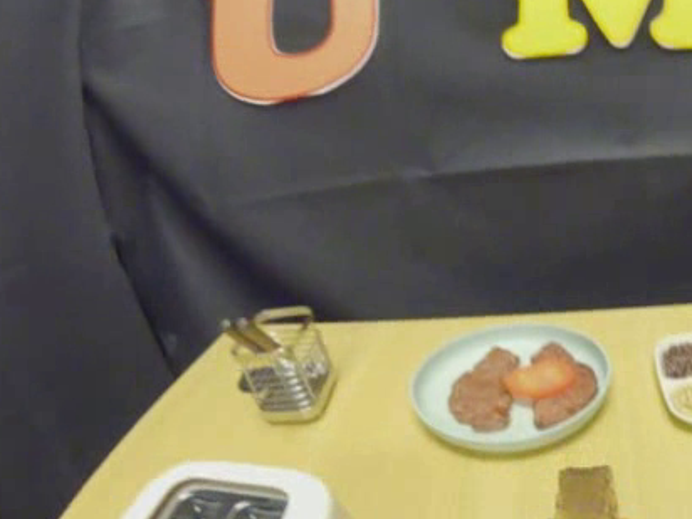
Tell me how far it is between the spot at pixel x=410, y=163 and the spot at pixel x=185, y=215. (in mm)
Roughly 422mm
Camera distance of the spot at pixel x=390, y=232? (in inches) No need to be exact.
Roughly 32in
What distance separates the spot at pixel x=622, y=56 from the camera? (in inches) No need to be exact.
Roughly 24in
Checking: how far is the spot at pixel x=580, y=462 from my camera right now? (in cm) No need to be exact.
Roughly 39cm
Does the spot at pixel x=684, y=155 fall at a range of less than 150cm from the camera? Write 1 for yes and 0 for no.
1
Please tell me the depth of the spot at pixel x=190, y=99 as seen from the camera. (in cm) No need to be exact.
Roughly 85cm
